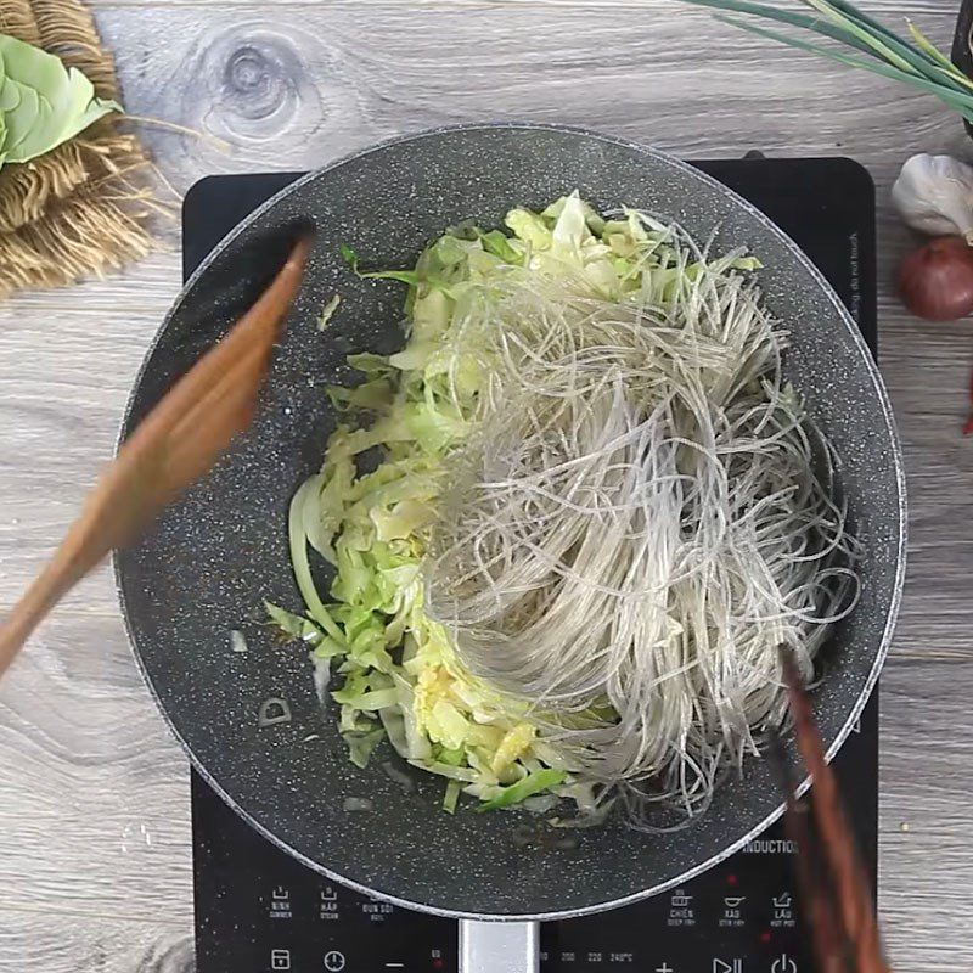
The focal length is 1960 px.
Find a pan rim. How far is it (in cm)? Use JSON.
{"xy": [890, 438], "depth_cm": 70.5}
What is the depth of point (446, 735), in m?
0.785
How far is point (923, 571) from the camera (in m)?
0.797
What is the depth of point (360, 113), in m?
0.811
